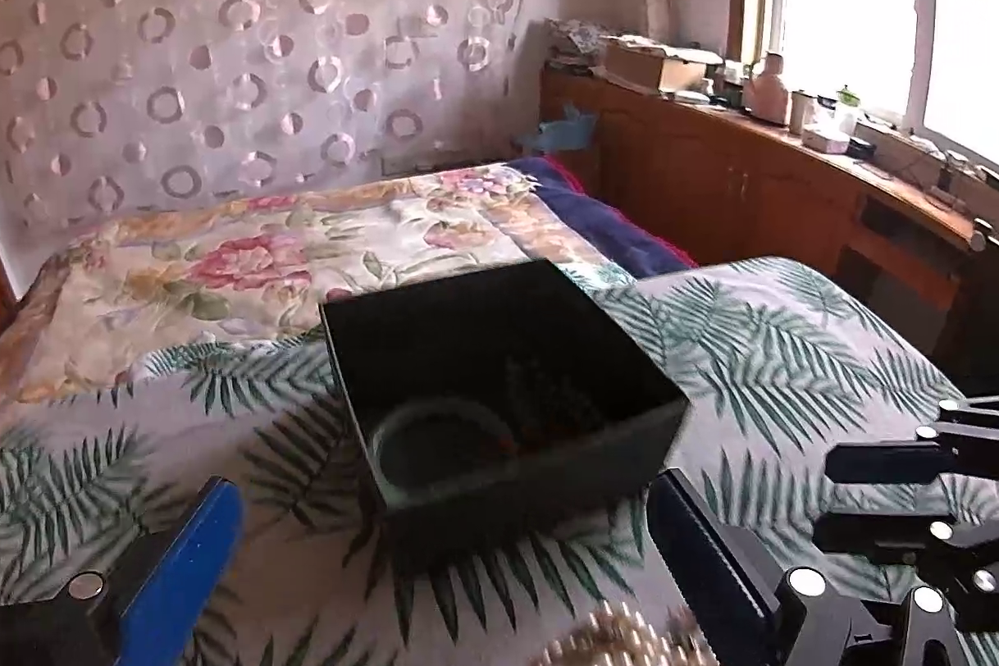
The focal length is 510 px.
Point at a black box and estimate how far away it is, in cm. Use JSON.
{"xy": [517, 342], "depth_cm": 28.2}
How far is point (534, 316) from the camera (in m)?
0.278
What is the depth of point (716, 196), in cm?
136.3
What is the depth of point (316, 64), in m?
1.679
